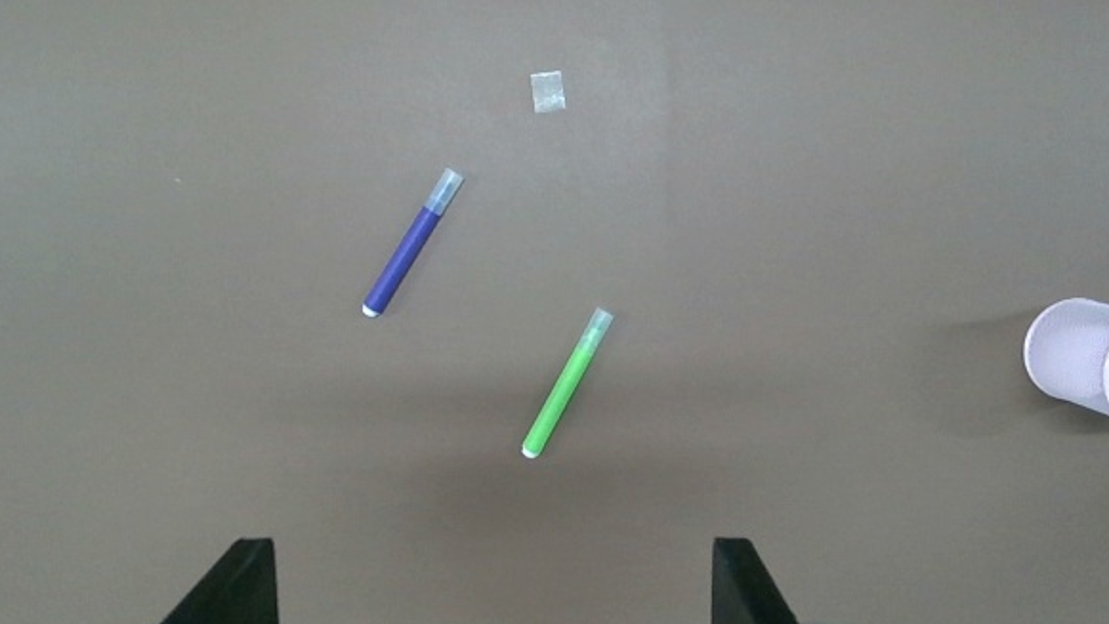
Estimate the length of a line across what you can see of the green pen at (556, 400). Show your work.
Actual size ≈ 13.2 cm
Opposite edges: (526, 457), (606, 311)
Apparent size = sqrt((606 - 526)^2 + (457 - 311)^2) = 166 px
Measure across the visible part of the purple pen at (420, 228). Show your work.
Actual size ≈ 13.2 cm
Opposite edges: (367, 316), (455, 173)
Apparent size = sqrt((455 - 367)^2 + (316 - 173)^2) = 168 px
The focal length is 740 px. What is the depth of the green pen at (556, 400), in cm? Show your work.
Distance = focal length * actual size / apparent size = 740 * 13.2 / 166 = 58.8 cm
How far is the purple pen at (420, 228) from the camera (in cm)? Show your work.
Distance = focal length * actual size / apparent size = 740 * 13.2 / 168 = 58.1 cm
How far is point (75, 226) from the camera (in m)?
0.59
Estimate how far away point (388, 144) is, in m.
0.58
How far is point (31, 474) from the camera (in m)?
0.61
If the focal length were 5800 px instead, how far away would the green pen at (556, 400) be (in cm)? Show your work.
Distance = focal length * actual size / apparent size = 5800 * 13.2 / 166 = 461.2 cm
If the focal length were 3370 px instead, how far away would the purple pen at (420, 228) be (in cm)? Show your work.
Distance = focal length * actual size / apparent size = 3370 * 13.2 / 168 = 264.8 cm
